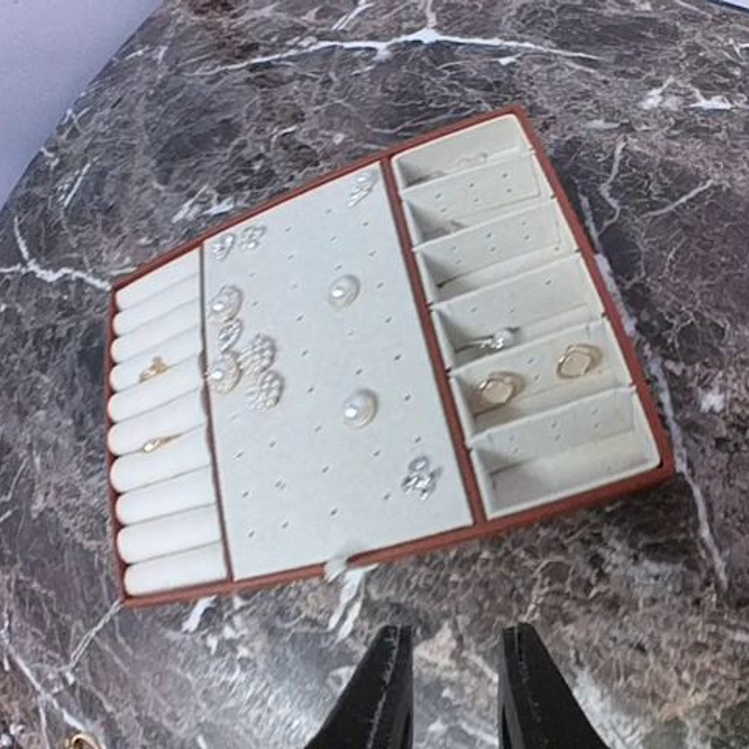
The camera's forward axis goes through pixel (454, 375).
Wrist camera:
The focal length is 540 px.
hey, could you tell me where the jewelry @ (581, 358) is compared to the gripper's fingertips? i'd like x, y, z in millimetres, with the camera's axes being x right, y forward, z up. (41, 76, 58)
